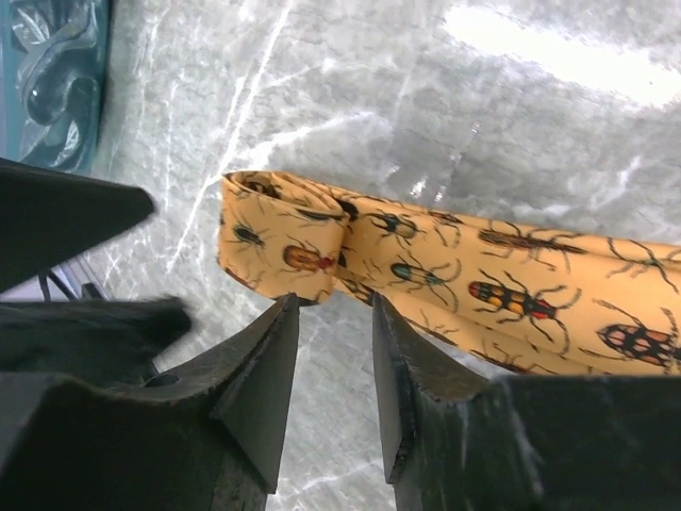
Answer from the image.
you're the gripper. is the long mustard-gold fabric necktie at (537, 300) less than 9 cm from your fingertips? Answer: Yes.
